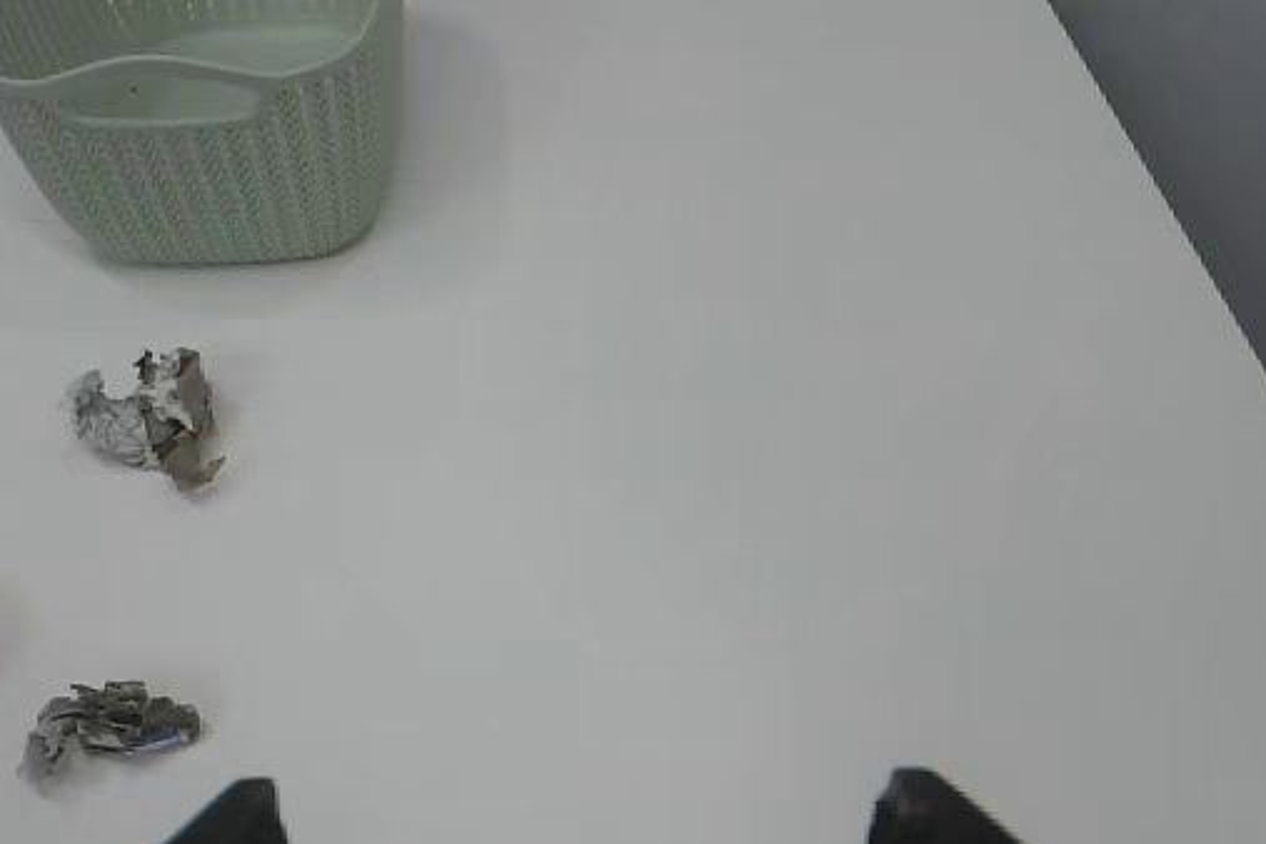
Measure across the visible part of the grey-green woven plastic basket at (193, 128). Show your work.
Physical size ≈ 14.5 cm
Edge pixels: (6, 133), (398, 133)
Apparent size = 398 - 6 = 392 px
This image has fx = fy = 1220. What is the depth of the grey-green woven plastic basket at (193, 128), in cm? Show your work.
Depth = focal length · physical size / apparent size = 1220 · 14.5 / 392 = 45.1 cm
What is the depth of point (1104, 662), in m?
0.393
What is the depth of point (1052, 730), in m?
0.378
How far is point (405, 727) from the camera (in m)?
0.379
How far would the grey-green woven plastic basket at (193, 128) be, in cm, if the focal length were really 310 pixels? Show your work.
Depth = focal length · physical size / apparent size = 310 · 14.5 / 392 = 11.5 cm
